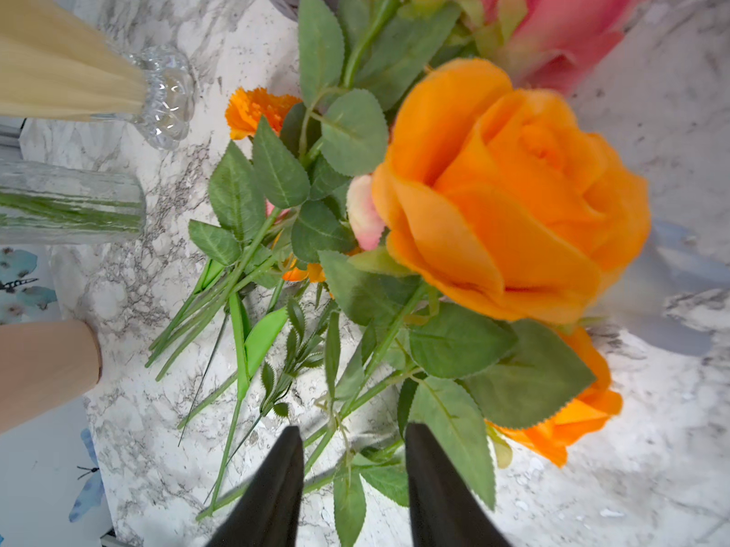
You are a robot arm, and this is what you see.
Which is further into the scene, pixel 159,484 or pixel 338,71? pixel 159,484
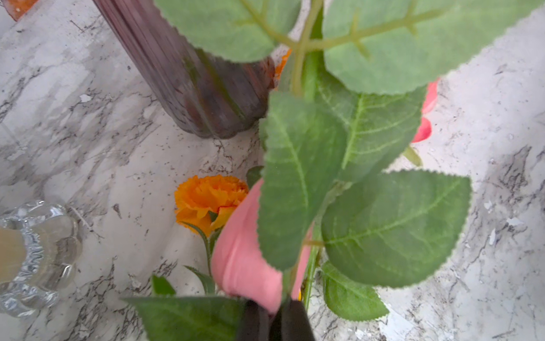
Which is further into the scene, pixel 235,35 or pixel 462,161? pixel 462,161
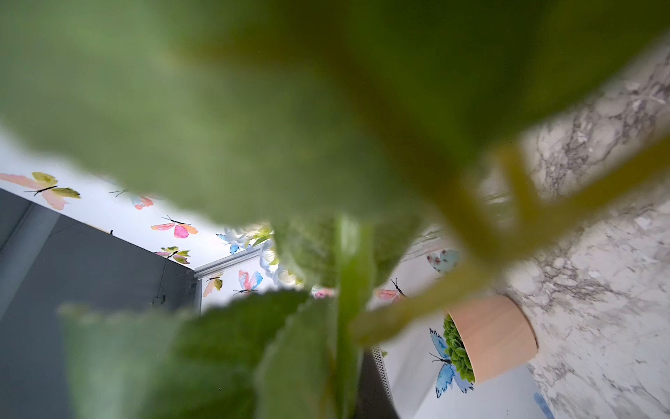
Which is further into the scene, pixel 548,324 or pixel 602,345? pixel 548,324
